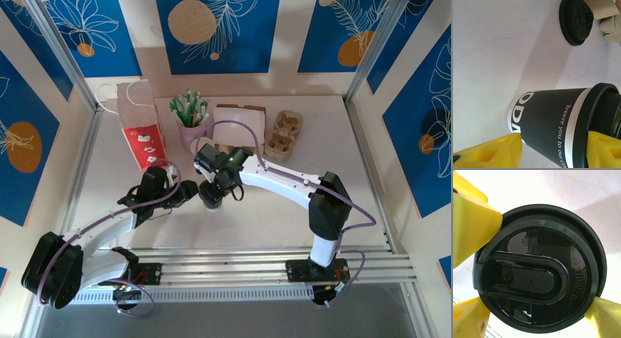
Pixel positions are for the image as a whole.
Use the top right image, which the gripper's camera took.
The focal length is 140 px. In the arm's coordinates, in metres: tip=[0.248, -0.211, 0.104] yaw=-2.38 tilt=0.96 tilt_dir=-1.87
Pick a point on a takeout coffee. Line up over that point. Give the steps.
Takeout coffee: pixel (554, 126)
Going straight down, the gripper lands at: (486, 118)
Offset right in the image ≈ 0.015 m
Offset up in the image ≈ 0.002 m
Image right, in the arm's axes = (cos(yaw), sin(yaw)) = (cos(-2.38), sin(-2.38)) = (-0.724, -0.690)
Image up, in the arm's axes = (-sin(yaw), cos(yaw)) = (0.690, -0.724)
Move = offset right × image right + offset up × image up = 0.015 × (-0.724, -0.690) + 0.002 × (0.690, -0.724) = (-0.009, -0.012) m
Target = tip + move = (0.248, -0.211) + (-0.009, -0.012) = (0.239, -0.223) m
Distance to move = √((-0.009)² + (-0.012)²) = 0.015 m
Lined up before moving (within 0.02 m)? 0.015 < 0.02, so yes
